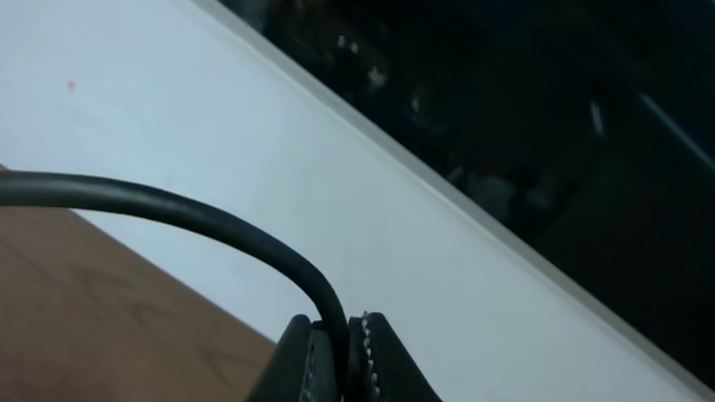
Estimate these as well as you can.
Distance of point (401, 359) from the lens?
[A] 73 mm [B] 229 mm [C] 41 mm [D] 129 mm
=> [A] 73 mm
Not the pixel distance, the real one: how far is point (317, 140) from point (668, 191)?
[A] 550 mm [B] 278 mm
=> [A] 550 mm
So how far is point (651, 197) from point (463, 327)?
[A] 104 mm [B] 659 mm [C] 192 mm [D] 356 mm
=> [D] 356 mm
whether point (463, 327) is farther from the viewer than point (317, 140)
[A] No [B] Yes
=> [B] Yes
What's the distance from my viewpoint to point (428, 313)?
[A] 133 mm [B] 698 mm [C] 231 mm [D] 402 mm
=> [B] 698 mm
